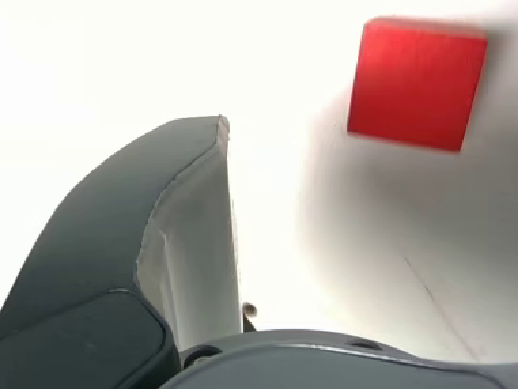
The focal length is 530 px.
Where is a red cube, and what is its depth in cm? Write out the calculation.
Pixel: (419, 83)
Endpoints: (356, 70), (477, 91)
Span in pixels = √((477 - 356)² + (91 - 70)²) = 123 px
True span ≈ 4.0 cm
Distance = focal length × true span / span in pixels = 530 × 4.0 / 123 = 17.2 cm
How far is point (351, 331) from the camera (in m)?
0.269
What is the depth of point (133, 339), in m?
0.069
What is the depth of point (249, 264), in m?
0.276
